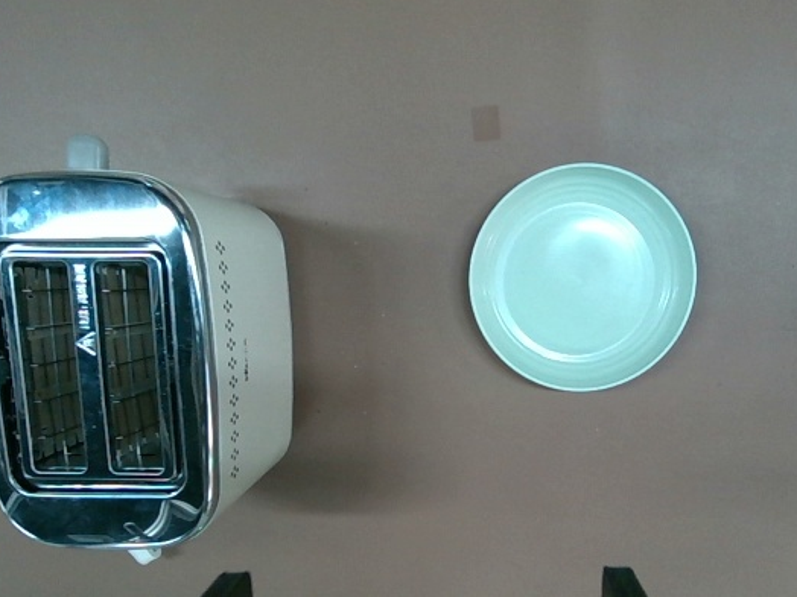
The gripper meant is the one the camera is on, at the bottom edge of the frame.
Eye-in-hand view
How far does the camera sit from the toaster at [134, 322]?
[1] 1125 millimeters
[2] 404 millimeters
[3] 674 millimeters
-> [2] 404 millimeters
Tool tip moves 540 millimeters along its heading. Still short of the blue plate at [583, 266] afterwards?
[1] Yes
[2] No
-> [2] No
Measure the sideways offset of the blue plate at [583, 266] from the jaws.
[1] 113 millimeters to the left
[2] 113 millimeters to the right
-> [2] 113 millimeters to the right
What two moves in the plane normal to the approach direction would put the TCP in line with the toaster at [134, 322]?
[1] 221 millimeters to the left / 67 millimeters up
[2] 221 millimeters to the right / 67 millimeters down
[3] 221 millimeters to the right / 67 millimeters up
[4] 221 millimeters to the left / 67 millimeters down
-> [1] 221 millimeters to the left / 67 millimeters up
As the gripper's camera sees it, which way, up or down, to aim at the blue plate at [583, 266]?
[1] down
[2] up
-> [2] up
